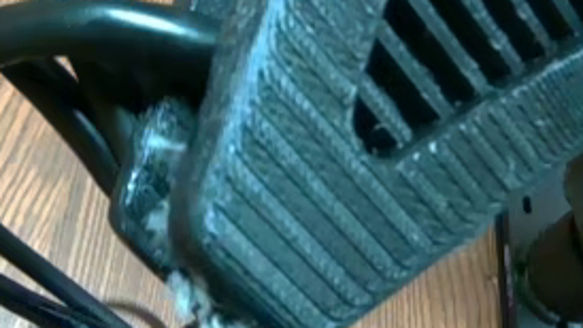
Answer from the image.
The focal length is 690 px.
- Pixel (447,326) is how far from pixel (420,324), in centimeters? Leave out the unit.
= 1.9
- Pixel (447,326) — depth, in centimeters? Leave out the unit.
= 45.4
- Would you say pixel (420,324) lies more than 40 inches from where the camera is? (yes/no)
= no
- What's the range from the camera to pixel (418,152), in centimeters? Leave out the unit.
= 5.7
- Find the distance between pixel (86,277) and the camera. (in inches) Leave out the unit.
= 16.2
